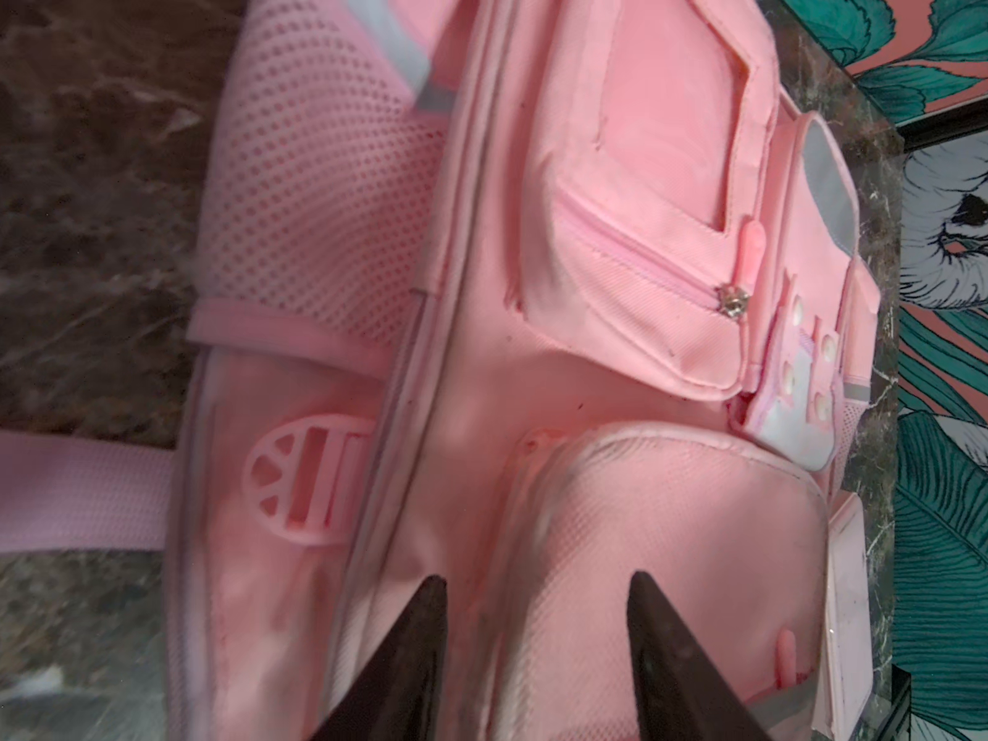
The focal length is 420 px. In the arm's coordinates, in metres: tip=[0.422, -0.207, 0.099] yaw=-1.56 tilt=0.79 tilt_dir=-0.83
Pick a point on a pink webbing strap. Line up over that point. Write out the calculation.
Pink webbing strap: at (46, 492)
Where the gripper would land: (402, 505)
Error right in the picture ~ -0.091 m
Error up in the picture ~ 0.020 m
Picture right, in the arm's axes = (cos(yaw), sin(yaw)) = (cos(-1.56), sin(-1.56)) = (0.011, -1.000)
Picture up, in the arm's axes = (-sin(yaw), cos(yaw)) = (1.000, 0.011)
Move = error right * picture right + error up * picture up = -0.091 * (0.011, -1.000) + 0.020 * (1.000, 0.011) = (0.019, 0.091) m
Target = tip + move = (0.422, -0.207) + (0.019, 0.091) = (0.441, -0.116) m
Distance to move = sqrt(0.019**2 + 0.091**2) = 0.093 m
Already lined up (within 0.02 m)? 0.093 >= 0.02, so no
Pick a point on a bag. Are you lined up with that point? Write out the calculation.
Bag: at (667, 381)
Where the gripper would land: (402, 505)
Error right in the picture ~ 0.064 m
Error up in the picture ~ 0.044 m
Picture right, in the arm's axes = (cos(yaw), sin(yaw)) = (cos(-1.56), sin(-1.56)) = (0.011, -1.000)
Picture up, in the arm's axes = (-sin(yaw), cos(yaw)) = (1.000, 0.011)
Move = error right * picture right + error up * picture up = 0.064 * (0.011, -1.000) + 0.044 * (1.000, 0.011) = (0.045, -0.064) m
Target = tip + move = (0.422, -0.207) + (0.045, -0.064) = (0.467, -0.271) m
Distance to move = sqrt(0.045**2 + (-0.064)**2) = 0.078 m
Lined up (within 0.02 m)? 0.078 >= 0.02, so no
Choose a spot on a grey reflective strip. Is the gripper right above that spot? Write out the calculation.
Grey reflective strip: at (832, 196)
Where the gripper would land: (402, 505)
Error right in the picture ~ 0.228 m
Error up in the picture ~ 0.141 m
Picture right, in the arm's axes = (cos(yaw), sin(yaw)) = (cos(-1.56), sin(-1.56)) = (0.011, -1.000)
Picture up, in the arm's axes = (-sin(yaw), cos(yaw)) = (1.000, 0.011)
Move = error right * picture right + error up * picture up = 0.228 * (0.011, -1.000) + 0.141 * (1.000, 0.011) = (0.144, -0.226) m
Target = tip + move = (0.422, -0.207) + (0.144, -0.226) = (0.566, -0.433) m
Distance to move = sqrt(0.144**2 + (-0.226)**2) = 0.268 m
Lined up (within 0.02 m)? 0.268 >= 0.02, so no
